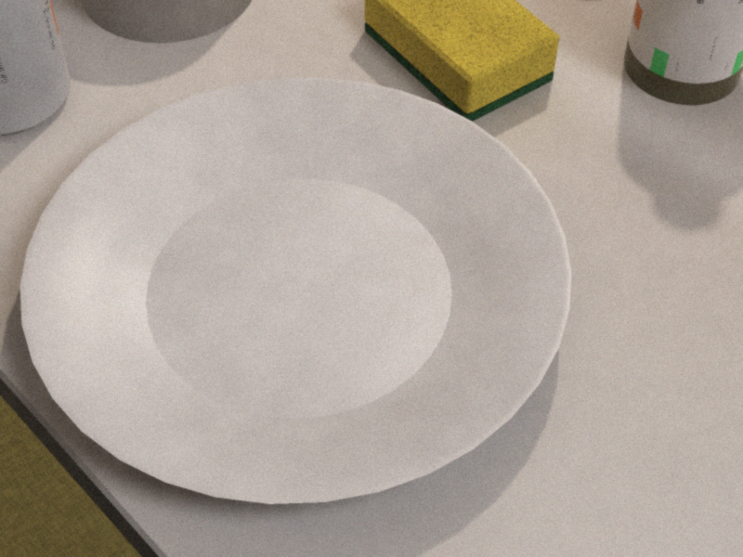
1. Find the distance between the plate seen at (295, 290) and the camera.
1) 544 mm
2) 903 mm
1)
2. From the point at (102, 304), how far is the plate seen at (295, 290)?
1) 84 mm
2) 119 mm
1)
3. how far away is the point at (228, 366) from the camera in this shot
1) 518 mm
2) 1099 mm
1)
